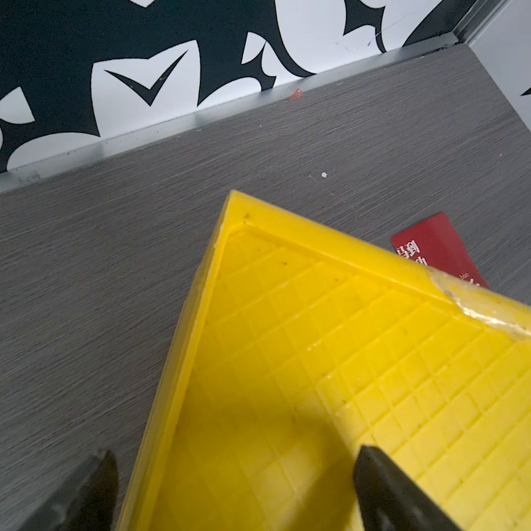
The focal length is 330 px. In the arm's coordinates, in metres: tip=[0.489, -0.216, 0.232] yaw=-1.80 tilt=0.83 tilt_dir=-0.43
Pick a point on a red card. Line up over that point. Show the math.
Red card: pixel (428, 243)
Spot straight below the gripper: (230, 467)
Error right in the picture ≈ 0.300 m
Error up in the picture ≈ 0.195 m
Picture right, in the arm's axes = (cos(yaw), sin(yaw)) = (cos(-1.80), sin(-1.80)) = (-0.227, -0.974)
Picture up, in the arm's axes = (-sin(yaw), cos(yaw)) = (0.974, -0.227)
Move = error right × picture right + error up × picture up = 0.300 × (-0.227, -0.974) + 0.195 × (0.974, -0.227) = (0.122, -0.336) m
New position = tip + move = (0.489, -0.216) + (0.122, -0.336) = (0.611, -0.552) m
Length of the move = √(0.122² + (-0.336)²) = 0.357 m
Lined up before the move (within 0.02 m)? 0.357 ≥ 0.02, so no
